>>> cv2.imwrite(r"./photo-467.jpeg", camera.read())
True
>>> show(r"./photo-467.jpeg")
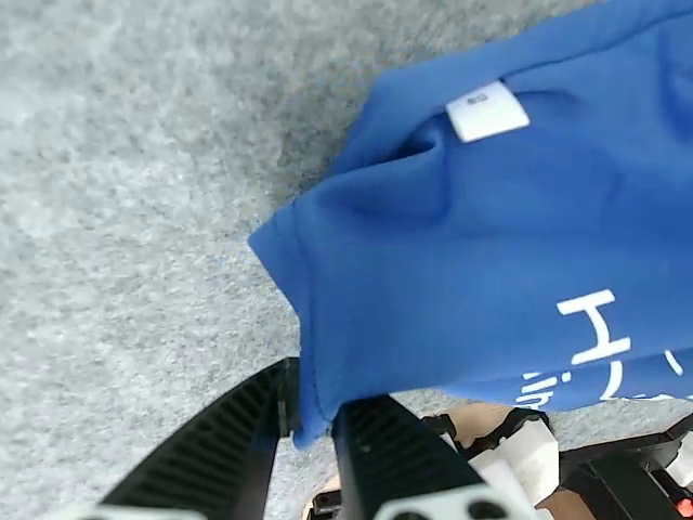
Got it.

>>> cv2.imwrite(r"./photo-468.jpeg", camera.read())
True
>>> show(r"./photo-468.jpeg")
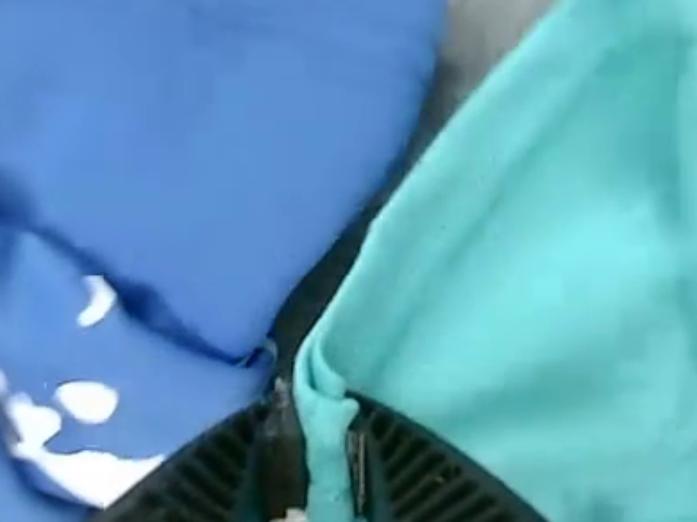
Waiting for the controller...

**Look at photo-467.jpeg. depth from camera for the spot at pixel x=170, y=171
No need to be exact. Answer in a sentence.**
The scene depth at the spot at pixel x=170, y=171 is 122 mm.

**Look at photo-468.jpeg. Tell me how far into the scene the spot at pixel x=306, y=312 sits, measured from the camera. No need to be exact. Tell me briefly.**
The depth of the spot at pixel x=306, y=312 is 202 mm.

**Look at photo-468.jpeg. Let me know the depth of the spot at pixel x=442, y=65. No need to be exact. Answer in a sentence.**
Along the camera's viewing axis, the spot at pixel x=442, y=65 is 195 mm out.

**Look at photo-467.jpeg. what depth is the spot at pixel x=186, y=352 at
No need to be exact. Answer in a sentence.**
The spot at pixel x=186, y=352 is at a depth of 167 mm.

